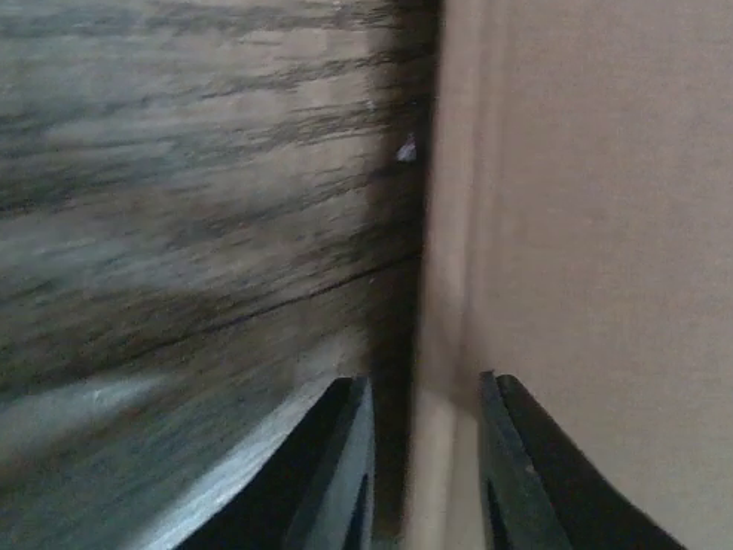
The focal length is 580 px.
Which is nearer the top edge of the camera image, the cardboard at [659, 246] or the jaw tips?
the cardboard at [659, 246]

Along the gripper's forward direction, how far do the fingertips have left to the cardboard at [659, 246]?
39 mm

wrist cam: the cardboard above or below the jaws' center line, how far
up by 8 mm

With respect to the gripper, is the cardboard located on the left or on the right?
right

